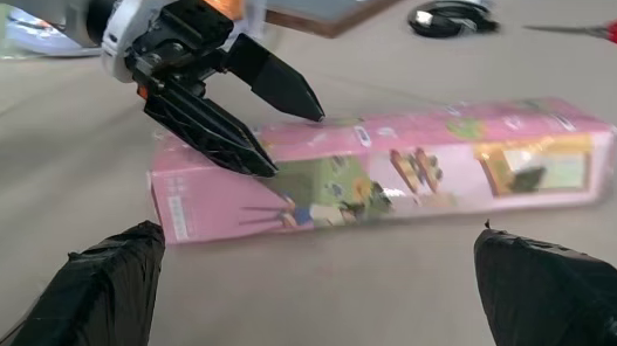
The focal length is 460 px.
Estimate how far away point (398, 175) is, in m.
0.258
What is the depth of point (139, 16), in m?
0.231
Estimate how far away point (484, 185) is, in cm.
26.2
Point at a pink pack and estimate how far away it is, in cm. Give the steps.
Pixel: (529, 153)
Opposite edges: (152, 191), (615, 145)
Size in the image = √((615 - 152)² + (191 - 145)²) = 465 px
Physical size ≈ 26.0 cm
Distance = focal length × physical size / size in the image = 460 × 26.0 / 465 = 25.7 cm
